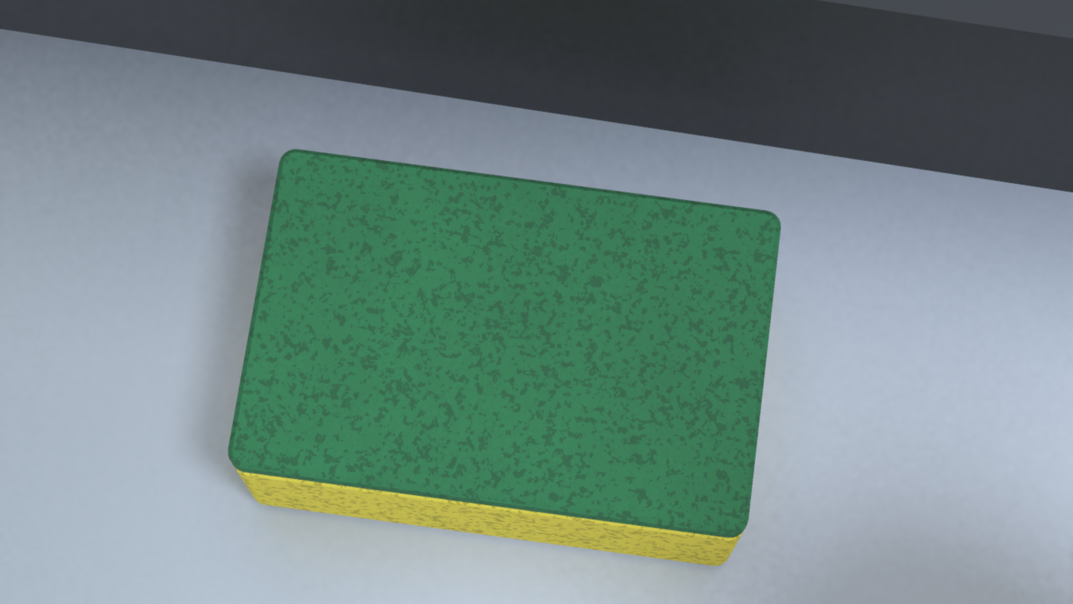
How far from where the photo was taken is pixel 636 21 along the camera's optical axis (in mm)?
403

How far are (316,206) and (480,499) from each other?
6.3 centimetres

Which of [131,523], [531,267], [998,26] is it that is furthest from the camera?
[131,523]

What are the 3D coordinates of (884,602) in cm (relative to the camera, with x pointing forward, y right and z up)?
(42.8, 6.8, -5.9)

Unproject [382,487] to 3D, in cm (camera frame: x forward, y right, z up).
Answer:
(39.5, -2.8, -3.4)

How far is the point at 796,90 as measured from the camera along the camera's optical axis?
0.42m

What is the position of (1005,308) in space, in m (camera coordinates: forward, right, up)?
(0.445, 0.096, -0.001)

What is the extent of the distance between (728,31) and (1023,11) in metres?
0.05

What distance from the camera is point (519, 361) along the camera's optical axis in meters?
0.40

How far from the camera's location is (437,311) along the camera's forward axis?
1.321 feet

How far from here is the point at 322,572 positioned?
429 mm

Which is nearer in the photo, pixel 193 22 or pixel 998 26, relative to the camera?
pixel 998 26

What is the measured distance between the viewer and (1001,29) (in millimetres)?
381

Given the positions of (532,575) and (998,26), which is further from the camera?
(532,575)

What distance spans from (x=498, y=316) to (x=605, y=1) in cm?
6.1

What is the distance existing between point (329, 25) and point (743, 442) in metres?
0.12

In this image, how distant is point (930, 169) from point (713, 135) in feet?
0.15

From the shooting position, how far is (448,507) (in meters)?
0.41

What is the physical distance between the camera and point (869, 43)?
39.6cm

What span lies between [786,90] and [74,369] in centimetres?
15.3

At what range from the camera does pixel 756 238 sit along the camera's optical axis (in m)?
0.41

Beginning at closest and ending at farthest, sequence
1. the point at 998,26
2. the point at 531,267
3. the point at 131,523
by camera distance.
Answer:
1. the point at 998,26
2. the point at 531,267
3. the point at 131,523
